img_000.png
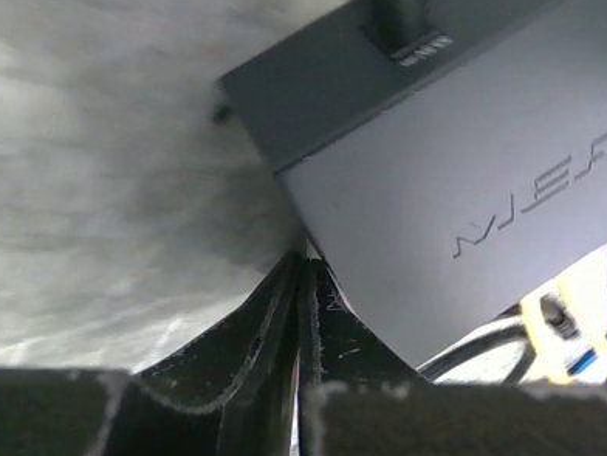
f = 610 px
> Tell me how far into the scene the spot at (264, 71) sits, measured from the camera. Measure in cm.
approx. 9.9 centimetres
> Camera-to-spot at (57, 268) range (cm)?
approx. 11.6 centimetres
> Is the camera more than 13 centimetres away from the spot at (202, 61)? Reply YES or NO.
NO
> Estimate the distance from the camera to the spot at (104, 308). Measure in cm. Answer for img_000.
approx. 13.0 centimetres
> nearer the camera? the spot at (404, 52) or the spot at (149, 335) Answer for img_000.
the spot at (404, 52)
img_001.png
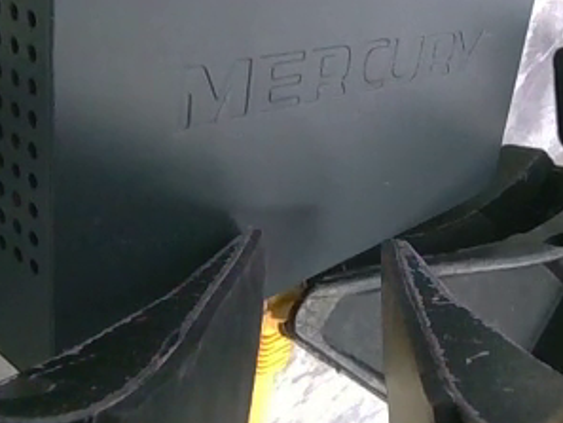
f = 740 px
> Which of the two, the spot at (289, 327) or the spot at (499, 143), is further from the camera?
the spot at (499, 143)
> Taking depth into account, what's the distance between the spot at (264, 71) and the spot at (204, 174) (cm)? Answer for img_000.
approx. 2.5 centimetres
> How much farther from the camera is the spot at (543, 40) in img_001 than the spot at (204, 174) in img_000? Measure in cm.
17.6 centimetres
